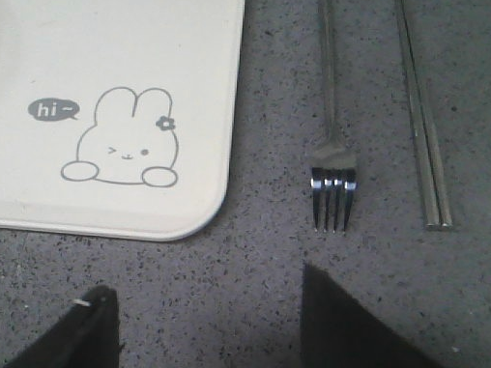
* **the fork seen at (333, 161) observed depth:** 27.3 cm
* **lateral correction for the fork seen at (333, 161):** Right: 7.1 cm
